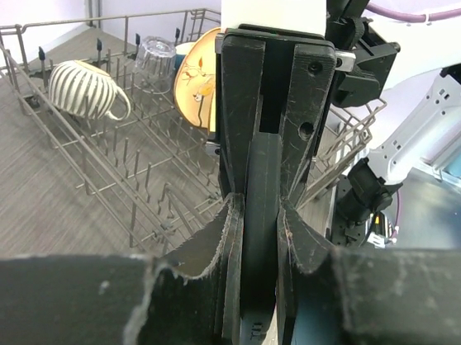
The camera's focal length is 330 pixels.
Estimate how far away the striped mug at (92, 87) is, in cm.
55.4
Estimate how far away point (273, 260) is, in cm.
10.3
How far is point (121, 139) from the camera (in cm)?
62.0
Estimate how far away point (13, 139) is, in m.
0.547
